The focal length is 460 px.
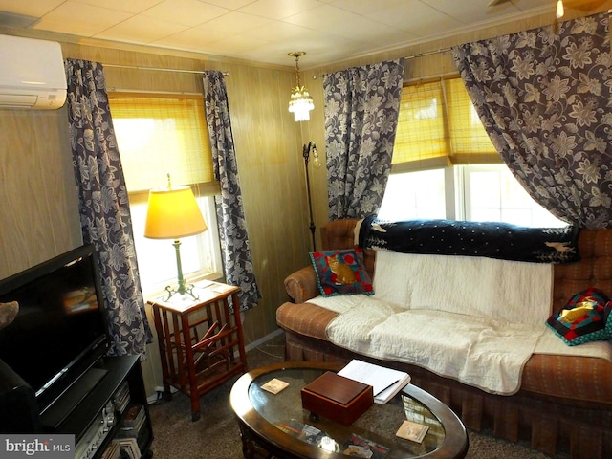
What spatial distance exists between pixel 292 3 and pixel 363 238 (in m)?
1.83

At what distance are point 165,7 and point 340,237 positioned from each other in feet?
6.93

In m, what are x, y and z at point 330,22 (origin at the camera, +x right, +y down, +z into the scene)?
(0.14, -1.23, 2.71)

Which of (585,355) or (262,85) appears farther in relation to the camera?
(262,85)

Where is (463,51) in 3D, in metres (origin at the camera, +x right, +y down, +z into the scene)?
(1.05, -1.19, 3.06)

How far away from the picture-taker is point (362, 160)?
368 centimetres

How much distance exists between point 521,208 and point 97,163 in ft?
9.26

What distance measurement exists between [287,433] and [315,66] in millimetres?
3073

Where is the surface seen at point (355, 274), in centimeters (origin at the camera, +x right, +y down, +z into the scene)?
(37, 34, 346)

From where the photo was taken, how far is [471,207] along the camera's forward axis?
3.47 m

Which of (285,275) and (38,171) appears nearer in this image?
(38,171)

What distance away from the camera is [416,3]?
2486mm

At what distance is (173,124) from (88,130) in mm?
682

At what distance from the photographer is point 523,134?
2.92 m

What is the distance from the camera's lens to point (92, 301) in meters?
2.45

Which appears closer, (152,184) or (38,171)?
(38,171)

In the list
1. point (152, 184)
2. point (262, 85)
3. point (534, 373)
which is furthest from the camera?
point (262, 85)

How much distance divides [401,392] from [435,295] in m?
1.19

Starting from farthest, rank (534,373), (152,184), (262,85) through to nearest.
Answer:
(262,85), (152,184), (534,373)

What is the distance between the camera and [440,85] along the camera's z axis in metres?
3.32

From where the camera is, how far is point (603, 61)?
8.54 feet

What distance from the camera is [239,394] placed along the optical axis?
2199mm

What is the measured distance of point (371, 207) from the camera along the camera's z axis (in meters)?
3.76
